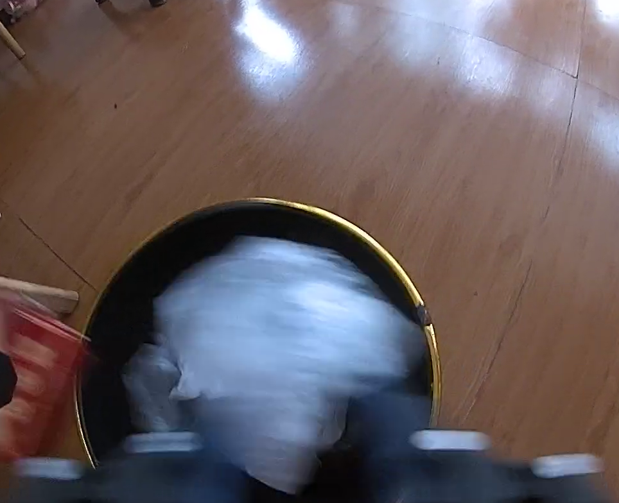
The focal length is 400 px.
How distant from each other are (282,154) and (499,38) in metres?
0.546

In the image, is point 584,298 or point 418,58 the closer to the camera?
point 584,298

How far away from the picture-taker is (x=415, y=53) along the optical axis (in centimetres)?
68.3

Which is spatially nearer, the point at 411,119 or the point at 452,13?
the point at 411,119

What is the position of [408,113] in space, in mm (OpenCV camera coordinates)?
(165, -231, 618)

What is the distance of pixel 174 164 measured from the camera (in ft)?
2.110

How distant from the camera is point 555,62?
643 mm

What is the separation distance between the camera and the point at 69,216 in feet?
2.101

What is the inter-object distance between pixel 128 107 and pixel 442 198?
2.136 ft

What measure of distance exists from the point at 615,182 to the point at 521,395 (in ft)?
1.332

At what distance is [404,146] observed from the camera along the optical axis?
59.0cm

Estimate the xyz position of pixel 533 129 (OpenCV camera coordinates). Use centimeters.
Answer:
(38.2, -21.5, 57.7)

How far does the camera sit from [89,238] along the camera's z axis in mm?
610

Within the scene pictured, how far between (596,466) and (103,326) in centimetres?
58.6

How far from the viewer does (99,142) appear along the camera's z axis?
0.711 metres

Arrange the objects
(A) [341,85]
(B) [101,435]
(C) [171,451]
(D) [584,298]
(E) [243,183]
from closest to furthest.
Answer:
(C) [171,451], (B) [101,435], (D) [584,298], (E) [243,183], (A) [341,85]

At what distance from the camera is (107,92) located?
2.574 feet

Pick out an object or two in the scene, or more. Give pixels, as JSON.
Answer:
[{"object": "crumpled white plastic bag", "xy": [282, 346]}]
